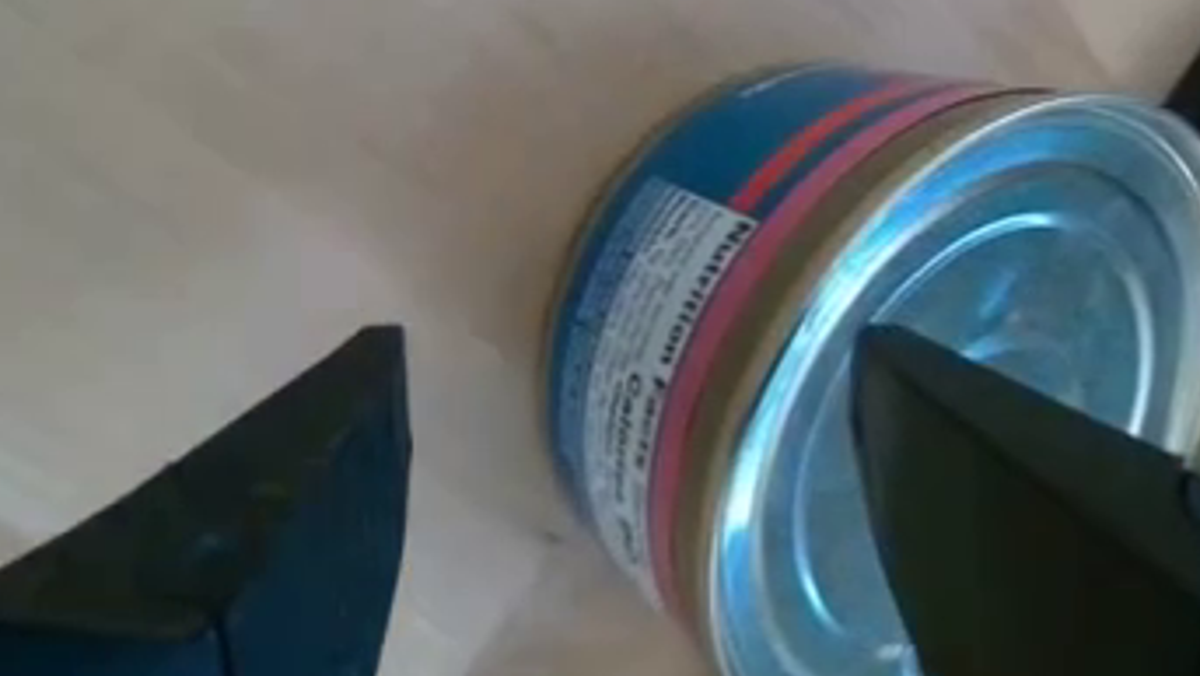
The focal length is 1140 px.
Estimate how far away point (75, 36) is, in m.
0.12
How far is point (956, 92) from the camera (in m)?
0.13
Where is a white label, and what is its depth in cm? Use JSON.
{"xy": [690, 232], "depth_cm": 13.4}
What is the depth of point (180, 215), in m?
0.13
